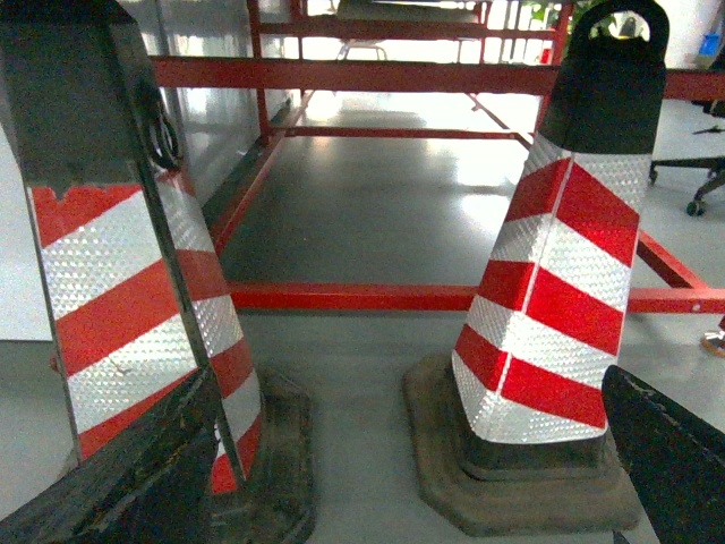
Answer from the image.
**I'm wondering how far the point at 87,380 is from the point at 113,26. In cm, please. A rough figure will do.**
approx 34 centimetres

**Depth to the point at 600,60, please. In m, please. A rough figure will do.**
About 0.46 metres.

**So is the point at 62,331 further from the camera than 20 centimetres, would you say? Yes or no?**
Yes.

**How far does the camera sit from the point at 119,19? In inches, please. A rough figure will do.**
Maybe 14 inches.

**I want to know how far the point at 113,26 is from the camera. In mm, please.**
About 359 millimetres.

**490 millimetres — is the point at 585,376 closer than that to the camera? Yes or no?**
No.

